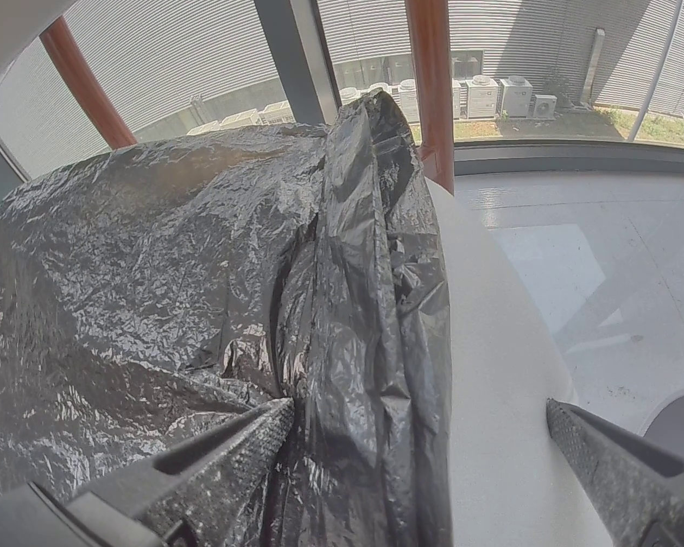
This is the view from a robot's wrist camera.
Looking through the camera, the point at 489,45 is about 489 mm away.
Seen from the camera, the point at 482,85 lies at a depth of 573 mm.
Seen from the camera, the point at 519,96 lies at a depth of 570 mm.
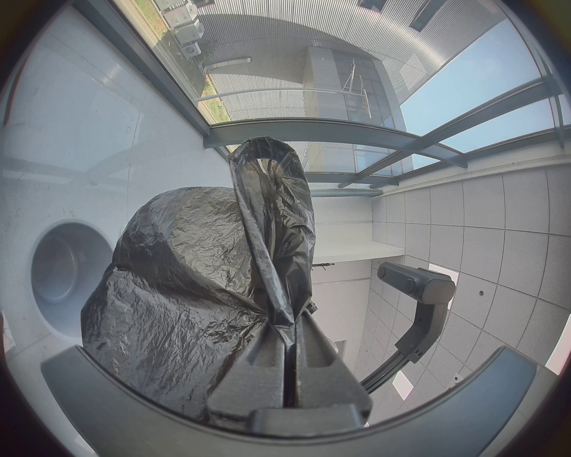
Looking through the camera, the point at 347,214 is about 3485 mm away.
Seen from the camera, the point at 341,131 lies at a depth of 1082 mm.
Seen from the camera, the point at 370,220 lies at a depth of 3526 mm.
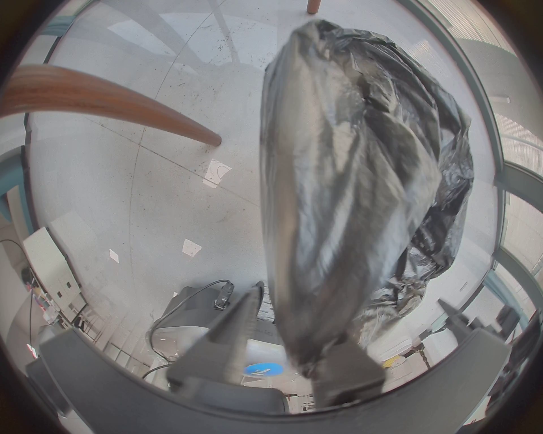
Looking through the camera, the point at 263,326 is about 310 mm away.
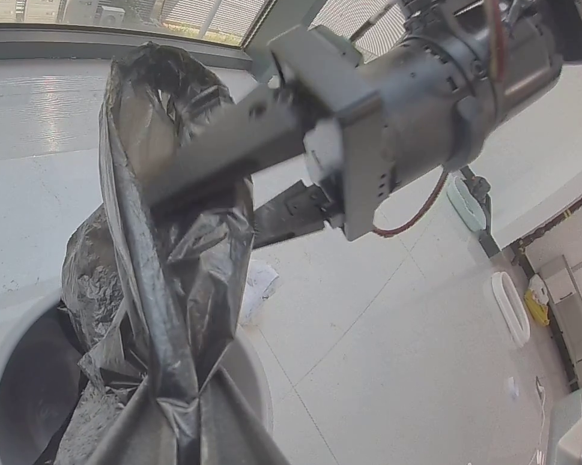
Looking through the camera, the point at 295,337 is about 670 mm away.
